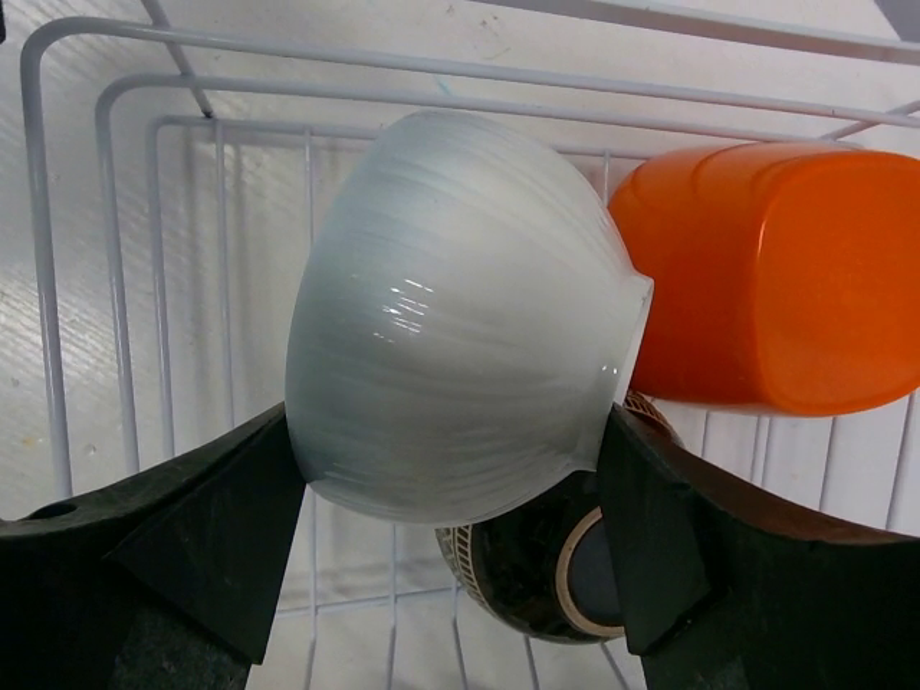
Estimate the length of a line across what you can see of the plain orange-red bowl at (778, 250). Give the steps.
Physical span ≈ 9.0 cm
Opposite edges: (764, 144), (764, 410)
Span in pixels = 410 − 144 = 266 px
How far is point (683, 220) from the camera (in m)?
0.194
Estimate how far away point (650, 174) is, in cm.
22.5
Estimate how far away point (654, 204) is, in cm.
21.1
